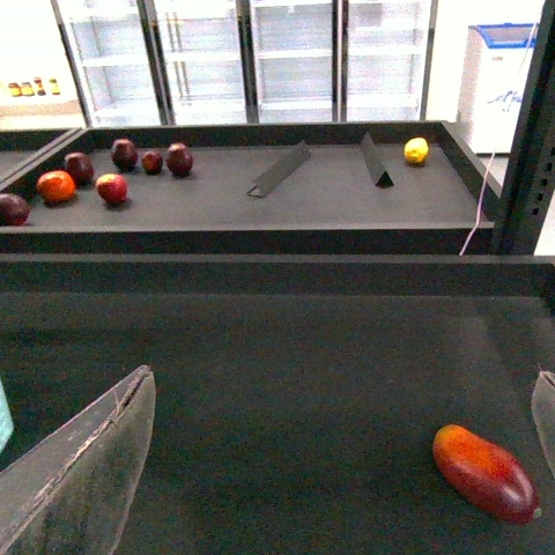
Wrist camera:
The elongated orange-red fruit near [486, 474] — how wide is it in reality (centimeters)? Roughly is fine. -> That'd be about 7 centimetres.
what depth is the elongated orange-red fruit near [486, 474] at
(Unit: centimeters) Roughly is fine. -> Approximately 47 centimetres.
